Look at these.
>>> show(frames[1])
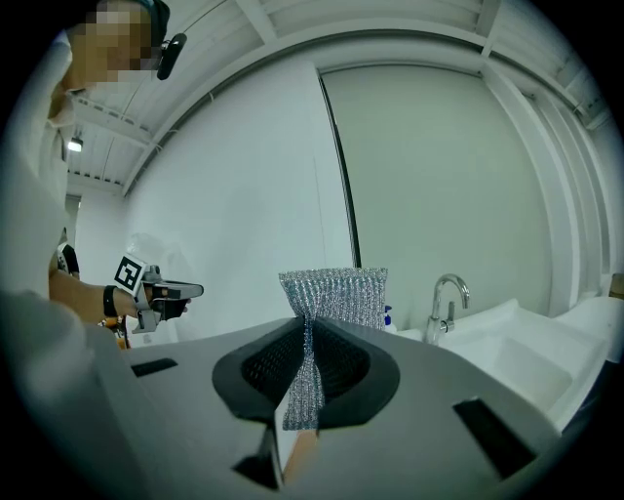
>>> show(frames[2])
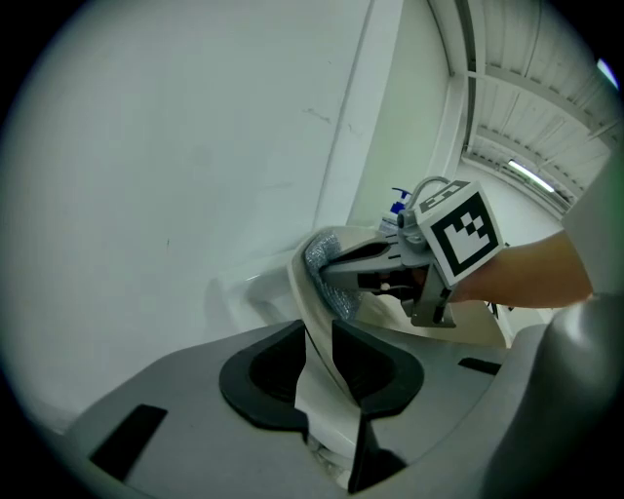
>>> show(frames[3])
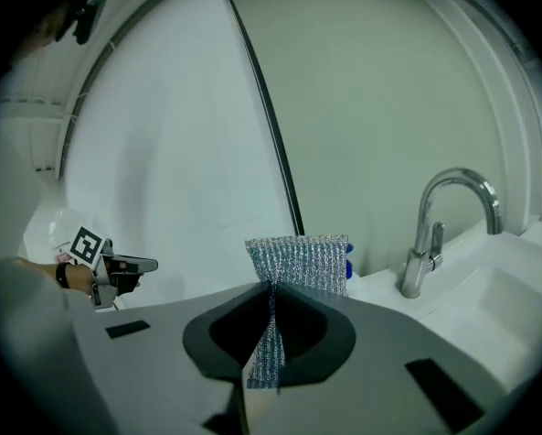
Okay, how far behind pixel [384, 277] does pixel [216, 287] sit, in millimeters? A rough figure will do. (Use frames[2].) ~28 mm.
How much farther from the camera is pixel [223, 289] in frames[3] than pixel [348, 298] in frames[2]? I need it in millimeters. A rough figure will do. 148 mm.
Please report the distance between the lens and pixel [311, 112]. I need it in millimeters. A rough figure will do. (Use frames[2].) ~135 mm.
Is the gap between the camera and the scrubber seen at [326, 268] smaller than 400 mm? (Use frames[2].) Yep.
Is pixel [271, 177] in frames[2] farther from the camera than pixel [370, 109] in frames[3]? Nope.
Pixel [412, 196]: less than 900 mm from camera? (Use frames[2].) Yep.
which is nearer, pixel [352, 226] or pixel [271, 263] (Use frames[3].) Pixel [271, 263].
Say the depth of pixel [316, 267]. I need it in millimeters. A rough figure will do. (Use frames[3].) ~106 mm.
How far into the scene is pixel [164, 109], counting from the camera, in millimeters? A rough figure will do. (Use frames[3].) ~272 mm.
